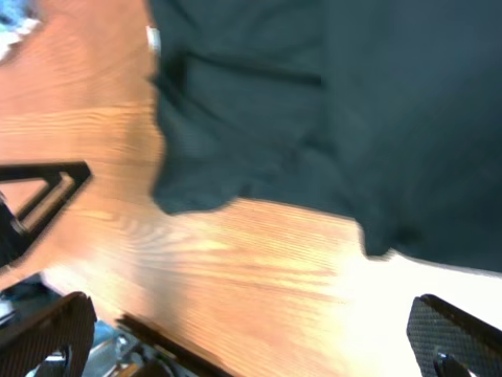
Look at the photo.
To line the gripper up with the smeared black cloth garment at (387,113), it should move 80 mm to the right and 27 mm up.
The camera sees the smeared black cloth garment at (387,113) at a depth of 200 mm.
